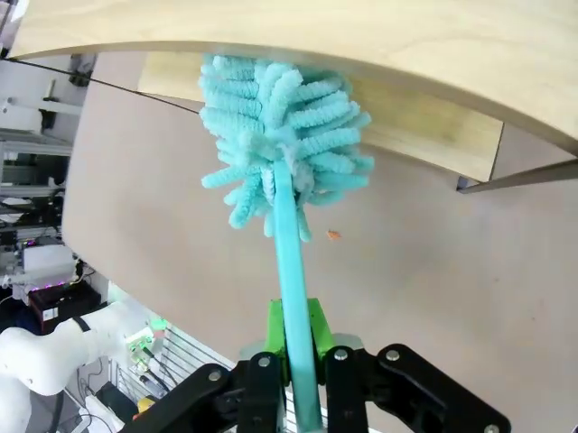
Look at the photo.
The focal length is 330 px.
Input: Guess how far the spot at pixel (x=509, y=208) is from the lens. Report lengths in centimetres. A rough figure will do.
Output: about 35 cm
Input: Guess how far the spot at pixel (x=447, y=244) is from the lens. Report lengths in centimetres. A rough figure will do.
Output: about 38 cm
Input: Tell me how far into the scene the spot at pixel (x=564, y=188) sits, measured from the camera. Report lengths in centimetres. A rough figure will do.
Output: about 31 cm
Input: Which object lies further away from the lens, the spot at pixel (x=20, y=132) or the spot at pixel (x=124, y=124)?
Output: the spot at pixel (x=20, y=132)
